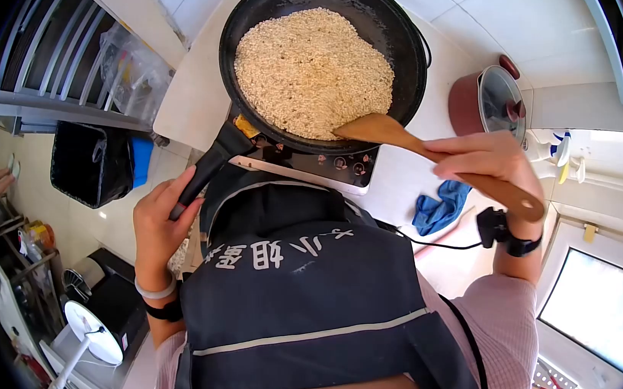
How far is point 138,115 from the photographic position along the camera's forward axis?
2.611ft

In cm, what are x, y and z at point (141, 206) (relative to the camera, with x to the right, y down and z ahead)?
(-20.6, 1.6, 22.8)

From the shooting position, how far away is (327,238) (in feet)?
0.816

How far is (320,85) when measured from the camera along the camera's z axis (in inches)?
14.03

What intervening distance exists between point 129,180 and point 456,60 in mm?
1433

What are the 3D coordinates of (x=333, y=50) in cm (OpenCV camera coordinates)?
(3.4, -24.3, 34.3)

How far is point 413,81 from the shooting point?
0.339 metres

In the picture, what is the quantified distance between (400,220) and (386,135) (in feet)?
1.055

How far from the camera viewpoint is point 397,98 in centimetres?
36.5

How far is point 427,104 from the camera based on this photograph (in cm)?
62.2

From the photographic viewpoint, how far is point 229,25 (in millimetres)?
264

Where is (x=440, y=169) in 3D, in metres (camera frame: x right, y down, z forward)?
(0.123, -0.024, 0.200)

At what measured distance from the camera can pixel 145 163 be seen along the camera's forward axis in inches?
43.30

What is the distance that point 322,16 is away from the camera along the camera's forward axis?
343 mm

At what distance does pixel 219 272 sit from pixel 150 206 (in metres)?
0.111

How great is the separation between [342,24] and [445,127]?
444 millimetres
